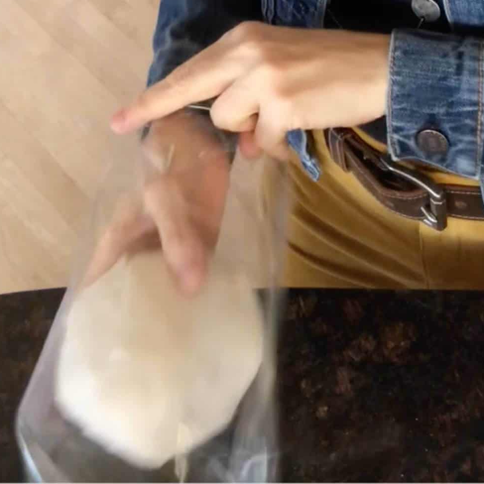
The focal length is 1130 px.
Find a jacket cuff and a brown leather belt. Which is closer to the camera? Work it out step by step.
Jacket cuff: at (437, 100), depth: about 74.5 cm
Brown leather belt: at (402, 183), depth: about 82.2 cm
Comparison: 74.5 < 82.2
Closer: jacket cuff
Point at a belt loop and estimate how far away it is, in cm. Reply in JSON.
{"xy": [337, 146], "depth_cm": 83.6}
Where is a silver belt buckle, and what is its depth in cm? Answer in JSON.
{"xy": [429, 187], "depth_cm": 79.9}
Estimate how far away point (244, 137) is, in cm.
80.9
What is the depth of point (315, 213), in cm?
94.5
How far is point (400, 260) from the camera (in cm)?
89.4
